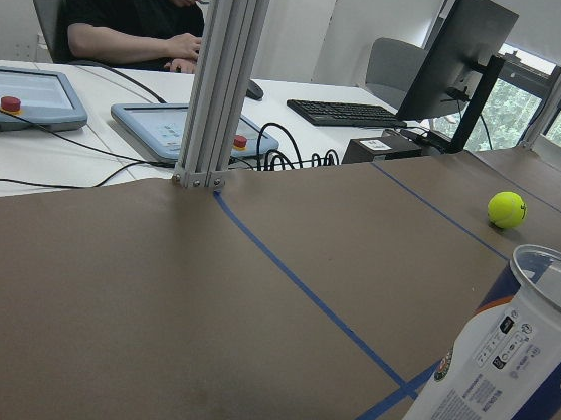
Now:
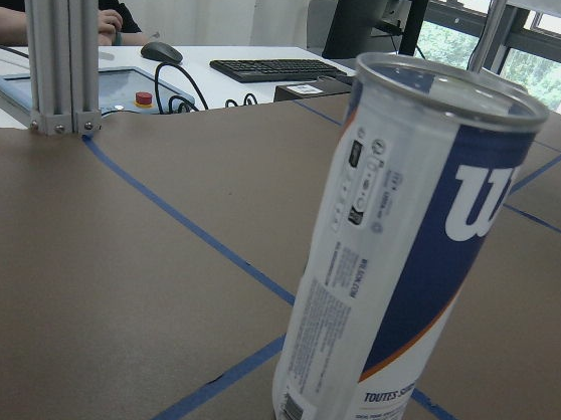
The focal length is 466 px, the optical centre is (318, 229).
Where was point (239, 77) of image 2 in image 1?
[313, 120]
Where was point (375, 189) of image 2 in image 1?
[518, 352]
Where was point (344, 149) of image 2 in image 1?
[496, 317]
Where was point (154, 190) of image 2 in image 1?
[272, 250]
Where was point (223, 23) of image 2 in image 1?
[290, 50]
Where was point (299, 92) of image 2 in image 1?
[370, 148]
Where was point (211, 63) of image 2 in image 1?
[288, 102]
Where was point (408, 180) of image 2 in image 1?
[543, 353]
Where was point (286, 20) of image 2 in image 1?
[349, 55]
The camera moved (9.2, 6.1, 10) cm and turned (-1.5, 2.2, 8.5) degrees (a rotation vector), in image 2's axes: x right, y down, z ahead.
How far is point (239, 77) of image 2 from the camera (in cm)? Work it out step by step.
In image 1: (313, 120)
Lens distortion: small
With the camera's turn undone = (313, 120) rotated by (1.5, -2.2, -8.5) degrees = (278, 110)
Disparity in x = 278 - 239 = 39 px
Pixels from centre = 278 - 318 = -40 px
Depth = (focal length * move right - pixels from centre * move ahead) / disparity = (466 * 9.2 - (-40) * 10) / 39 = (4287.2 - (-400)) / 39 = 4687.2 / 39 = 120.2 cm
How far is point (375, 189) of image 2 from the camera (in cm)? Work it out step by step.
In image 1: (518, 352)
Lens distortion: small
With the camera's turn undone = (518, 352) rotated by (1.5, -2.2, -8.5) degrees = (511, 308)
Disparity in x = 511 - 375 = 136 px
Pixels from centre = 511 - 318 = 193 px
Depth = (focal length * move right - pixels from centre * move ahead) / disparity = (466 * 9.2 - 193 * 10) / 136 = (4287.2 - 1930) / 136 = 2357.2 / 136 = 17.3 cm
